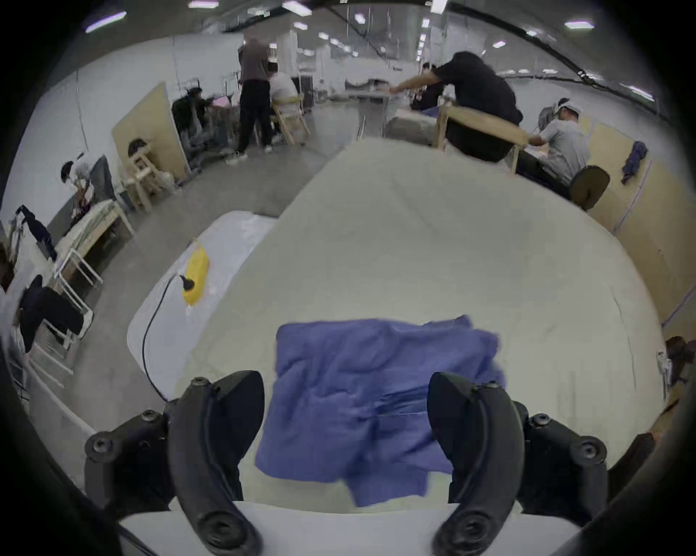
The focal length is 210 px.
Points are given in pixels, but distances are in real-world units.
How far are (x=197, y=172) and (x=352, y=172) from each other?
269.6 cm

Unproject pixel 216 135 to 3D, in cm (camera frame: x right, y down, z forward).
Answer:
(-187.3, -203.5, 205.9)

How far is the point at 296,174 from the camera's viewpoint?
1690 mm

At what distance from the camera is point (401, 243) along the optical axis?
36.6 centimetres

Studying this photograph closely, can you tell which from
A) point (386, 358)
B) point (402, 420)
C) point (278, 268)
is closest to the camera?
point (402, 420)

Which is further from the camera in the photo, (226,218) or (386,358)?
(226,218)

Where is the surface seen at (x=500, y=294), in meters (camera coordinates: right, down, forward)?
(0.267, 0.027, 0.298)

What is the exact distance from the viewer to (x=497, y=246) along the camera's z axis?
0.372 m

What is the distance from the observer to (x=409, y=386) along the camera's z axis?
0.584 feet

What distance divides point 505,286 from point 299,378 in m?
0.367

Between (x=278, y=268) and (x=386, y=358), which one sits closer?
(x=386, y=358)

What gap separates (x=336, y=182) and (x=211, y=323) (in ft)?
1.433

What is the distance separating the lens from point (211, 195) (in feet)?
5.195

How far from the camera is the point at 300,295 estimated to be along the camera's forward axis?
29.6 centimetres

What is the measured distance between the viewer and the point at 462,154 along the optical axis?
37.31 inches

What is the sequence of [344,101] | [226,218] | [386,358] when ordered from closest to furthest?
[386,358] < [226,218] < [344,101]

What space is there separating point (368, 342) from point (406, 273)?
0.157 meters

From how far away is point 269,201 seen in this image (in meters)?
1.410

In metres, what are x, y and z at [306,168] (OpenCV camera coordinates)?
(-0.408, -1.069, 1.781)

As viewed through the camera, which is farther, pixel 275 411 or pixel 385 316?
pixel 385 316

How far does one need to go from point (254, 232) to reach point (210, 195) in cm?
152.5

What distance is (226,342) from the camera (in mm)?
245

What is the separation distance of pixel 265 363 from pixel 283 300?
9.5cm
